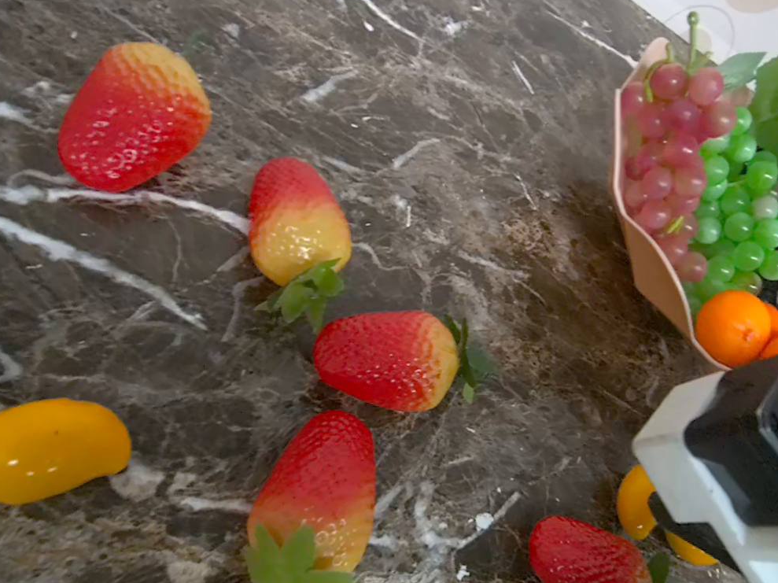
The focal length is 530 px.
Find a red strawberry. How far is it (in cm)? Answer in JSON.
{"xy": [138, 114], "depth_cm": 19.2}
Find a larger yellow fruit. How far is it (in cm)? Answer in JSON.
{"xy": [38, 448], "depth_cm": 14.9}
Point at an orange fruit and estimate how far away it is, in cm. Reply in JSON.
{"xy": [736, 317], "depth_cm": 31.5}
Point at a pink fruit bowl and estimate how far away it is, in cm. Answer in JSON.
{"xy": [658, 281], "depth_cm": 28.5}
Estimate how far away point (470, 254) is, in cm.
29.1
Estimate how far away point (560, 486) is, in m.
0.268
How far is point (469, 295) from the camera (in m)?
0.281
